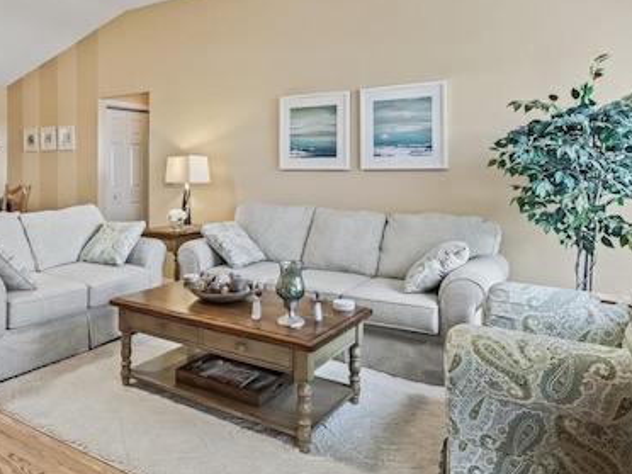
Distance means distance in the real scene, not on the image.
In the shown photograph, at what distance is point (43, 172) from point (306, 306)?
5.06 metres

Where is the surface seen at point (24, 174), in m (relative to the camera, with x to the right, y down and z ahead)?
(-3.99, -0.85, 6.26)

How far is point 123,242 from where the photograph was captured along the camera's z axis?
12.1 feet

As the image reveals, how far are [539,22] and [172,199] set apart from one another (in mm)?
3652

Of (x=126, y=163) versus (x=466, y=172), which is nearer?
(x=466, y=172)

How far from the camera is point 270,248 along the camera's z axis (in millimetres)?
4139

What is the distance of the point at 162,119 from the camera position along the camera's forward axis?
201 inches

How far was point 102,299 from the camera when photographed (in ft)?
10.7

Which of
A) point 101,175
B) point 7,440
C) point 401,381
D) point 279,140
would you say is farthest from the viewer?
point 101,175

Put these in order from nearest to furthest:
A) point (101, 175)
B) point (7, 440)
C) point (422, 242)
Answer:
point (7, 440), point (422, 242), point (101, 175)

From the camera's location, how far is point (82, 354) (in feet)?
10.4

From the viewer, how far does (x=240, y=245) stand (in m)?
3.89

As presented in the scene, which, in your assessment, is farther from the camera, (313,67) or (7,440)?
(313,67)

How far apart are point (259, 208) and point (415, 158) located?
134 centimetres

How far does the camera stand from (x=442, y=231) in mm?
3699

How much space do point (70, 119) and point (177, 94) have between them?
72.0 inches

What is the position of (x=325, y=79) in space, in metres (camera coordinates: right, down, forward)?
(0.06, -1.39, 4.29)

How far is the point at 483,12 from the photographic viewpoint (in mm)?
3765

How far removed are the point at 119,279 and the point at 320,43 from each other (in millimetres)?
2599

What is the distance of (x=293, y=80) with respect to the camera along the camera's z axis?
14.5 ft

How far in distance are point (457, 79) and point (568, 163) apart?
1.24m

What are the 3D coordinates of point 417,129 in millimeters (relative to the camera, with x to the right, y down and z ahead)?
(763, -857, 4031)
